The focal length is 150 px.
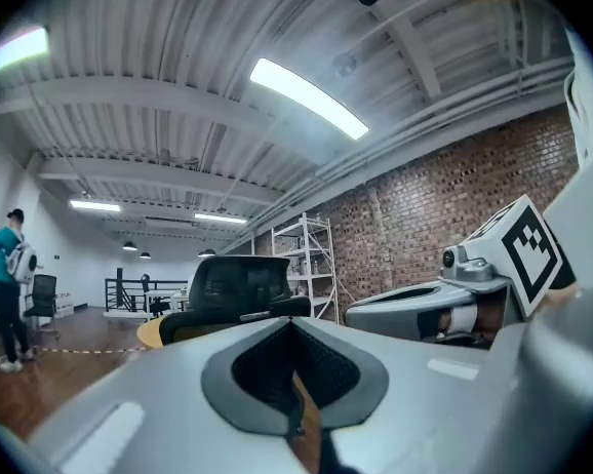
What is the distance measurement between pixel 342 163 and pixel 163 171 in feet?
9.97

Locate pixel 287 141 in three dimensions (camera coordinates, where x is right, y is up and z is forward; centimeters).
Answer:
(-10.5, 124.5, 183.0)

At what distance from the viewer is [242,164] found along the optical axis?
102.56 inches

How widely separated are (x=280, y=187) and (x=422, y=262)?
307.3cm

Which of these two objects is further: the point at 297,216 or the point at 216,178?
the point at 297,216

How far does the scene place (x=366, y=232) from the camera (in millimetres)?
2294

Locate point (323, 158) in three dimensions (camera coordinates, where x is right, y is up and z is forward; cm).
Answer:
(42.5, 121.8, 225.1)

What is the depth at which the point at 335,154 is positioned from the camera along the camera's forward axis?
94.80 inches

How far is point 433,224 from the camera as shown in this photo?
1.56 meters

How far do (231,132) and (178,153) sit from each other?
102.4 centimetres

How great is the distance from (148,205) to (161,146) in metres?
2.45

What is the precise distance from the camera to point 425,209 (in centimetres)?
164.2

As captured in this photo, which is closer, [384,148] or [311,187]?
[384,148]

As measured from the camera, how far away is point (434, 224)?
1548 mm

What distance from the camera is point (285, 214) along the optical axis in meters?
4.02

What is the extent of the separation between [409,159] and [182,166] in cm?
369.5

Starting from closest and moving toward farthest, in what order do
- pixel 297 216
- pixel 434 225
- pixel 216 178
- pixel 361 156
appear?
pixel 434 225, pixel 361 156, pixel 216 178, pixel 297 216

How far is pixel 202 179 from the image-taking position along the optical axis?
8.383ft

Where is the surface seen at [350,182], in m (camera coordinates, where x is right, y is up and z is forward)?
(0.945, 0.965, 2.577)

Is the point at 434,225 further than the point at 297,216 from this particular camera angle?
No

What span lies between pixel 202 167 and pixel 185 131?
85.9cm

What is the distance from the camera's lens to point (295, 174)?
3075 mm

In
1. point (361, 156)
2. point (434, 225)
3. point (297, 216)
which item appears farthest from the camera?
point (297, 216)
